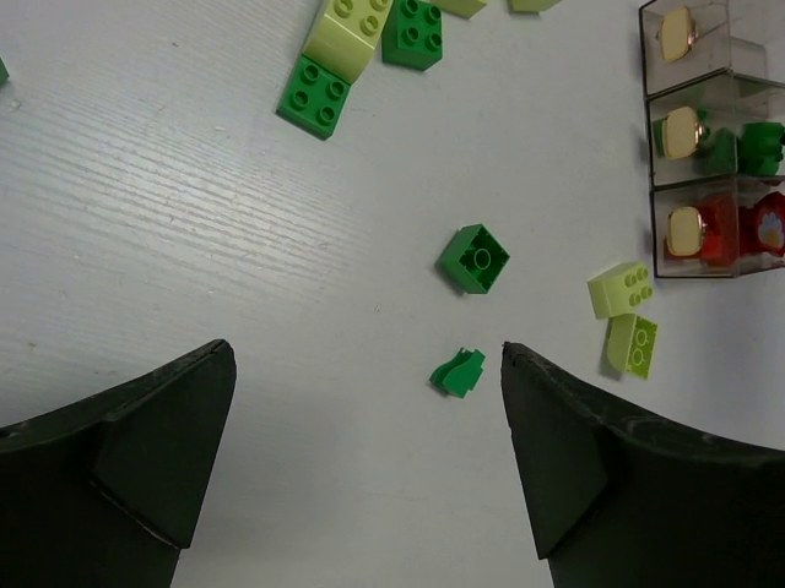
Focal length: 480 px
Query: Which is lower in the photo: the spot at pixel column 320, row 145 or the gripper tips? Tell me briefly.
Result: The gripper tips are lower in the photo.
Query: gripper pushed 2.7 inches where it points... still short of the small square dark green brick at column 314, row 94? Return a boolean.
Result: true
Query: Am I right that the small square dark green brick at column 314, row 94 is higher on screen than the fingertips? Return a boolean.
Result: True.
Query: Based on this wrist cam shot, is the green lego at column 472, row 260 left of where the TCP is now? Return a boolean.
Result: false
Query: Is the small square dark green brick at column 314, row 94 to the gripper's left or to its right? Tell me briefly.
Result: I'm going with left.
